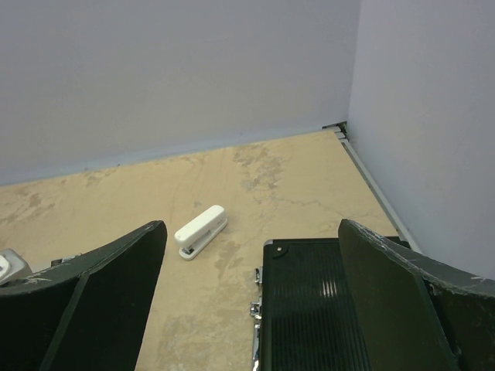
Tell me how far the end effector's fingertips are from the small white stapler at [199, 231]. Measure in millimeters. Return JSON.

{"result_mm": 363}

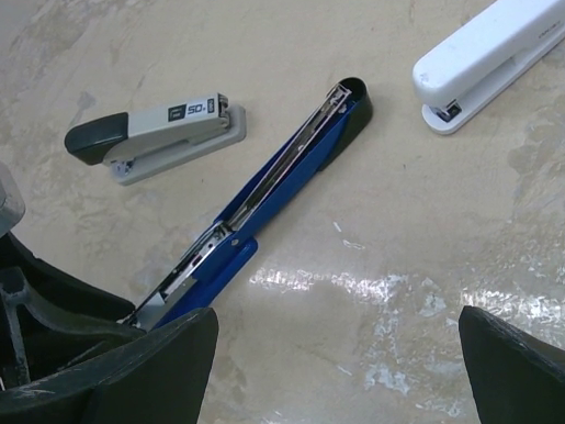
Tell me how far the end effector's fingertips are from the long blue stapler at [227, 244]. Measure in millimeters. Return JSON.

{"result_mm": 191}

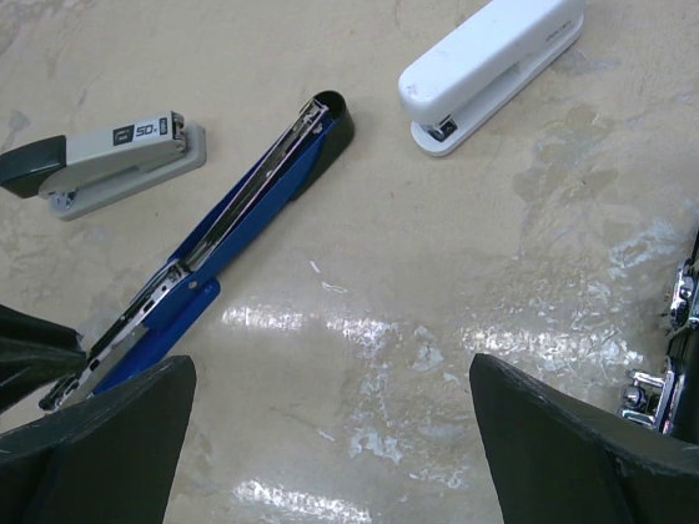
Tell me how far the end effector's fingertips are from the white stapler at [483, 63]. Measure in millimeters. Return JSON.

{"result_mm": 175}

